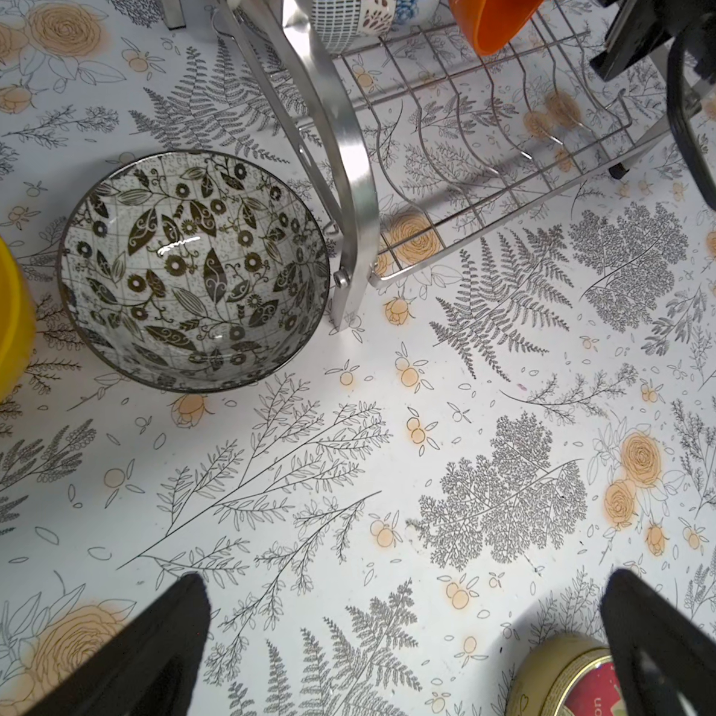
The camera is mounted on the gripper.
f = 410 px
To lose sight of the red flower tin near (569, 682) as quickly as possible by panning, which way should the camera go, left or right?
left

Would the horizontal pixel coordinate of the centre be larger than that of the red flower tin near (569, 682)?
no

